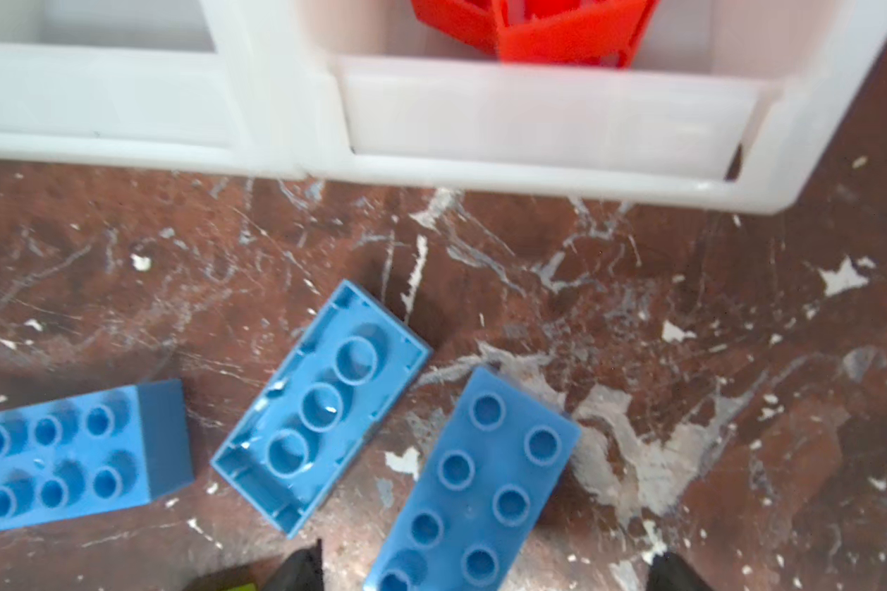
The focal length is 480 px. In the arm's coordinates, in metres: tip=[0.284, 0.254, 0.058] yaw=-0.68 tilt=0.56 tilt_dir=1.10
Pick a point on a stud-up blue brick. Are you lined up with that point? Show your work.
Stud-up blue brick: pixel (473, 504)
Going straight down, the gripper lands at: (487, 519)
Offset right in the picture ≈ -0.003 m
Offset up in the picture ≈ 0.004 m
Picture right, in the arm's axes = (cos(yaw), sin(yaw)) = (cos(-0.68), sin(-0.68)) = (0.778, -0.629)
Picture up, in the arm's axes = (-sin(yaw), cos(yaw)) = (0.629, 0.778)
Move = offset right * picture right + offset up * picture up = -0.003 * (0.778, -0.629) + 0.004 * (0.629, 0.778) = (0.000, 0.005) m
Goal = tip + move = (0.284, 0.254) + (0.000, 0.005) = (0.284, 0.259) m
Length of the move = sqrt(0.000^2 + 0.005^2) = 0.005 m
Lined up (within 0.02 m)? 0.005 < 0.02, so yes
